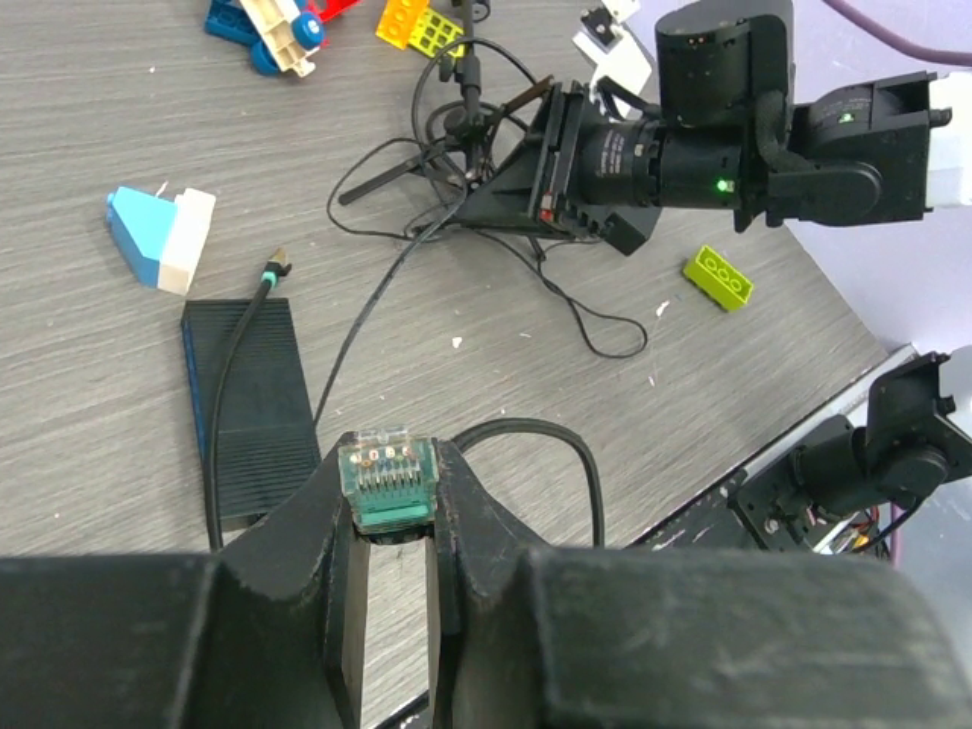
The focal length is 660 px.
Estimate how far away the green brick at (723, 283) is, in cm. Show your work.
Physical size: about 6.3 cm
Opposite edges: (695, 259), (745, 302)
Size in pixels = sqrt((745 - 695)^2 + (302 - 259)^2) = 66 px
Distance from the camera = focal length * physical size / size in pixels = 660 * 6.3 / 66 = 63.0 cm
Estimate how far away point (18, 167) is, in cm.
42.9
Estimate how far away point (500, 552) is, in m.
0.080
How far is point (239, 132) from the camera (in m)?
0.515
